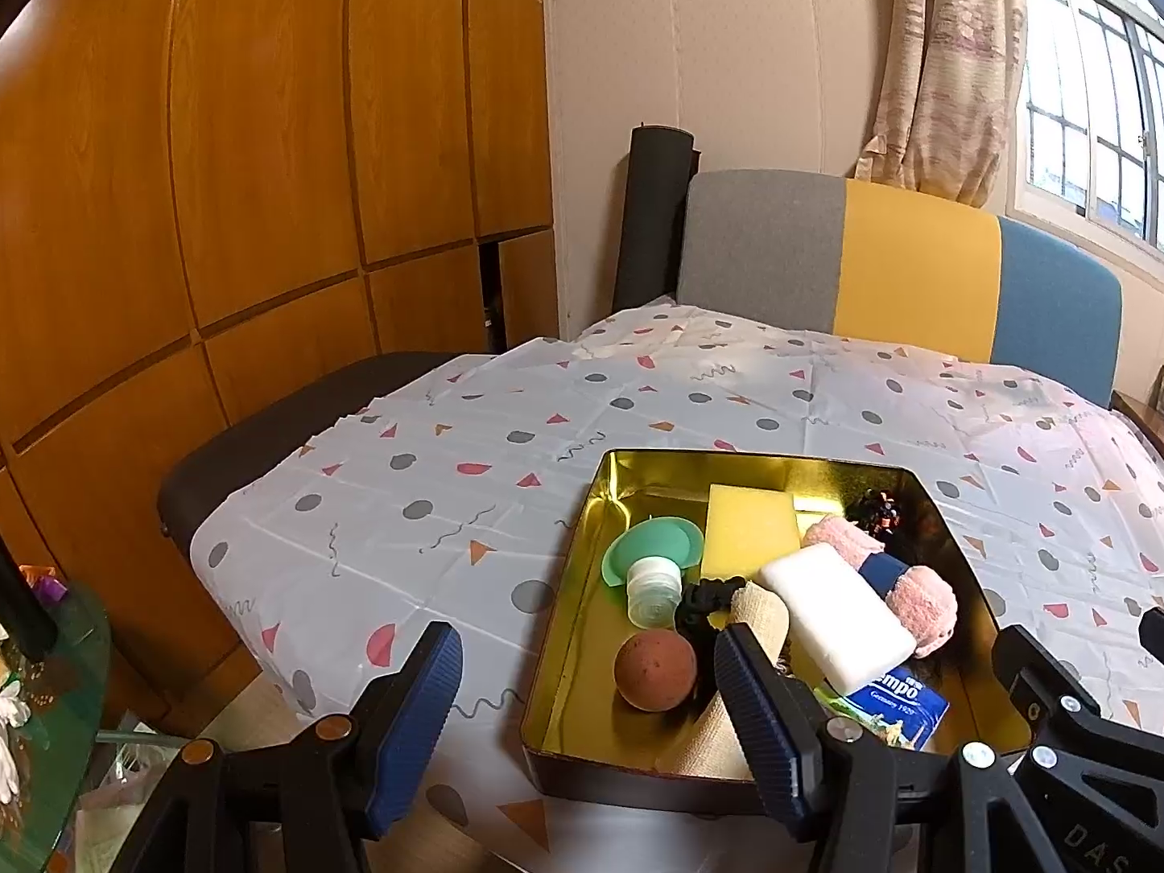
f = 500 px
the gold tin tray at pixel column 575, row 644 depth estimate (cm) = 30.8
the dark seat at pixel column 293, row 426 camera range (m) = 0.621
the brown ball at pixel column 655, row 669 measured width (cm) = 4.3
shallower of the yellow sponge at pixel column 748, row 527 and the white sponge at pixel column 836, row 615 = white sponge
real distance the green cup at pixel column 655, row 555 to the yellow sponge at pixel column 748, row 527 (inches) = 2.9
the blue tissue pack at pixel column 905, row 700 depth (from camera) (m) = 0.213
